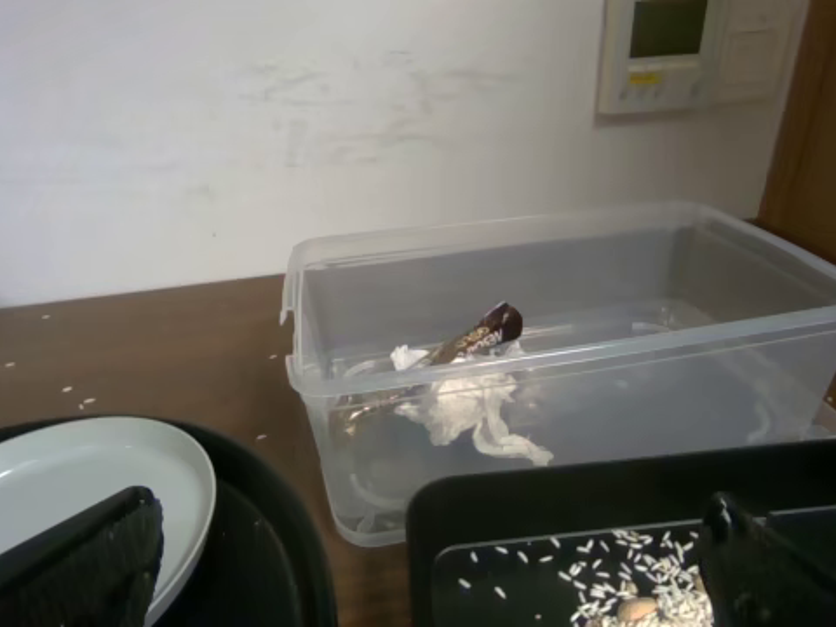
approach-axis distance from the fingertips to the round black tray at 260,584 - 5.0 inches.
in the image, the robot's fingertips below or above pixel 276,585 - Above.
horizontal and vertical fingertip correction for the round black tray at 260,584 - Left: 3.3 inches; down: 6.6 inches.
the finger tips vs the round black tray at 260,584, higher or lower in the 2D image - Higher.
